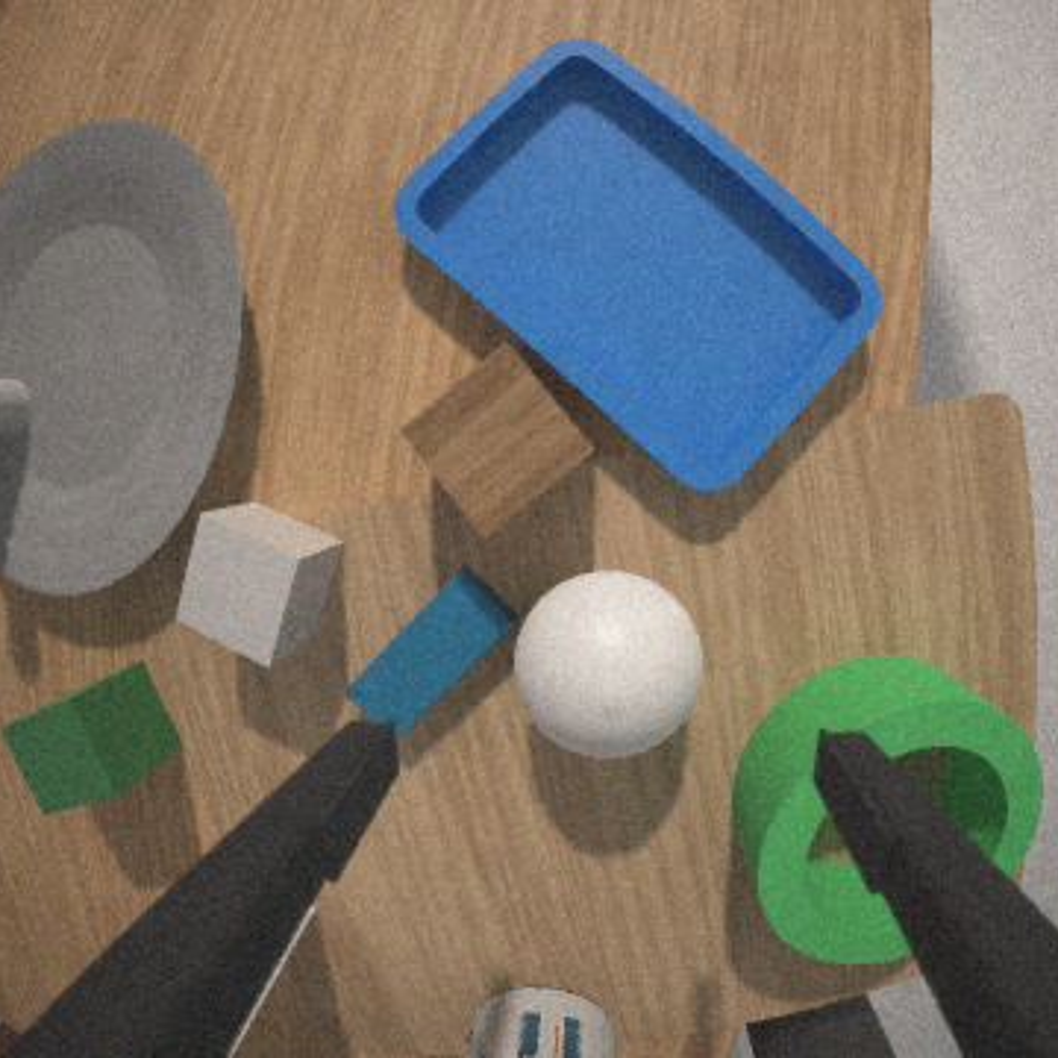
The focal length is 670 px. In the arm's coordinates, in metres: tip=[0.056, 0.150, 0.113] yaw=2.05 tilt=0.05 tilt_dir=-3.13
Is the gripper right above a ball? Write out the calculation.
Ball: at (606, 665)
Where the gripper would land: (603, 647)
Offset right in the image ≈ 0.001 m
Offset up in the image ≈ -0.004 m
Image right, in the arm's axes = (cos(yaw), sin(yaw)) = (cos(2.05), sin(2.05)) = (-0.461, 0.887)
Image up, in the arm's axes = (-sin(yaw), cos(yaw)) = (-0.887, -0.461)
Move = offset right × image right + offset up × image up = 0.001 × (-0.461, 0.887) + (-0.004) × (-0.887, -0.461) = (0.003, 0.003) m
New position = tip + move = (0.056, 0.150) + (0.003, 0.003) = (0.059, 0.153) m
Distance to move = √(0.003² + 0.003²) = 0.004 m
Lined up (within 0.02 m)? 0.004 < 0.02, so yes
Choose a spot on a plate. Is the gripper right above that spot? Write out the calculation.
Plate: at (95, 354)
Where the gripper would land: (603, 647)
Offset right in the image ≈ -0.204 m
Offset up in the image ≈ 0.091 m
Image right, in the arm's axes = (cos(yaw), sin(yaw)) = (cos(2.05), sin(2.05)) = (-0.461, 0.887)
Image up, in the arm's axes = (-sin(yaw), cos(yaw)) = (-0.887, -0.461)
Move = offset right × image right + offset up × image up = -0.204 × (-0.461, 0.887) + 0.091 × (-0.887, -0.461) = (0.013, -0.223) m
New position = tip + move = (0.056, 0.150) + (0.013, -0.223) = (0.069, -0.073) m
Distance to move = √(0.013² + (-0.223)²) = 0.223 m
Lined up (within 0.02 m)? 0.223 ≥ 0.02, so no
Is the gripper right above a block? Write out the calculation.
Block: at (433, 650)
Where the gripper would land: (603, 647)
Offset right in the image ≈ -0.055 m
Offset up in the image ≈ -0.015 m
Image right, in the arm's axes = (cos(yaw), sin(yaw)) = (cos(2.05), sin(2.05)) = (-0.461, 0.887)
Image up, in the arm's axes = (-sin(yaw), cos(yaw)) = (-0.887, -0.461)
Move = offset right × image right + offset up × image up = -0.055 × (-0.461, 0.887) + (-0.015) × (-0.887, -0.461) = (0.039, -0.042) m
New position = tip + move = (0.056, 0.150) + (0.039, -0.042) = (0.095, 0.108) m
Distance to move = √(0.039² + (-0.042)²) = 0.057 m
Lined up (within 0.02 m)? 0.057 ≥ 0.02, so no
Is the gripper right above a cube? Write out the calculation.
Cube: at (495, 439)
Where the gripper would land: (603, 647)
Offset right in the image ≈ -0.030 m
Offset up in the image ≈ 0.054 m
Image right, in the arm's axes = (cos(yaw), sin(yaw)) = (cos(2.05), sin(2.05)) = (-0.461, 0.887)
Image up, in the arm's axes = (-sin(yaw), cos(yaw)) = (-0.887, -0.461)
Move = offset right × image right + offset up × image up = -0.030 × (-0.461, 0.887) + 0.054 × (-0.887, -0.461) = (-0.034, -0.052) m
New position = tip + move = (0.056, 0.150) + (-0.034, -0.052) = (0.022, 0.098) m
Distance to move = √((-0.034)² + (-0.052)²) = 0.062 m
Lined up (within 0.02 m)? 0.062 ≥ 0.02, so no
